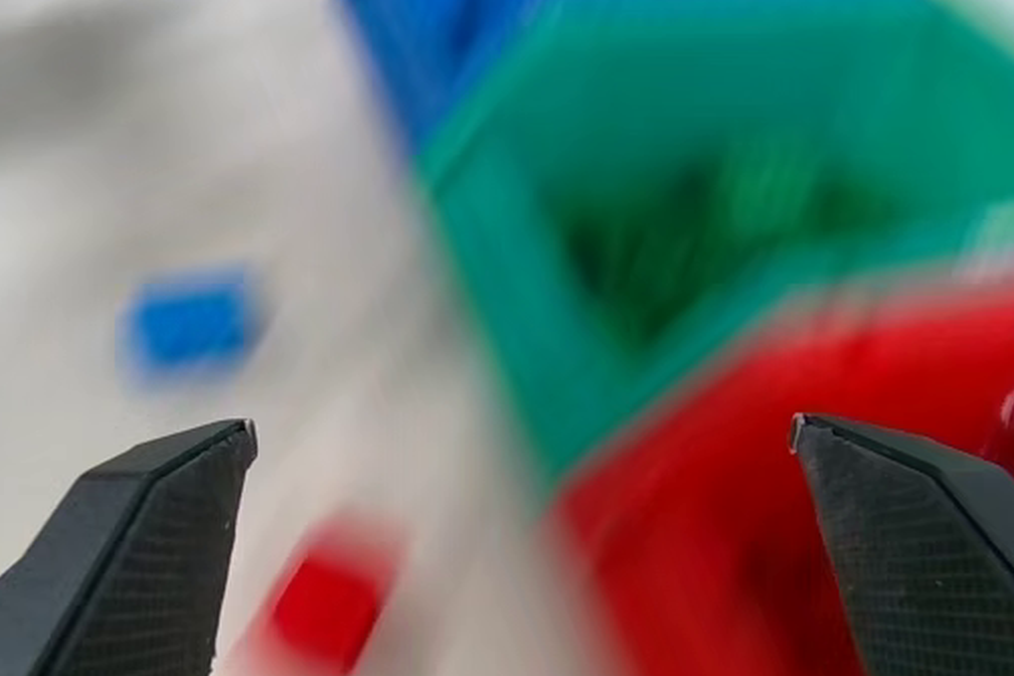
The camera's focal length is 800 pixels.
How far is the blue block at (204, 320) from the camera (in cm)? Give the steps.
Actual span ≈ 3.7 cm
Edge pixels: (124, 328), (255, 316)
Span in pixels = √((255 - 124)² + (328 - 316)²) = 132 px
Depth = focal length · actual span / span in pixels = 800 · 3.7 / 132 = 22.4 cm
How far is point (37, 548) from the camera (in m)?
0.066
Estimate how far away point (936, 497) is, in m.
0.074
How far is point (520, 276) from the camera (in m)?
0.214
